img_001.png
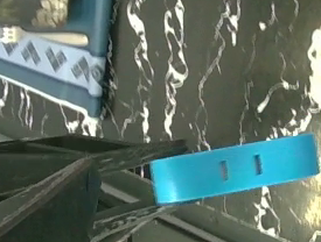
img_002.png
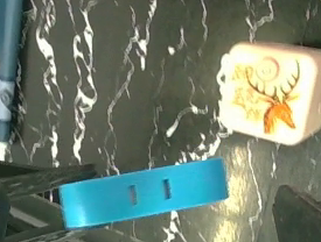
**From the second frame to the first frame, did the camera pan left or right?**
Left.

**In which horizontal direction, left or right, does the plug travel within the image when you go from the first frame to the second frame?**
Left.

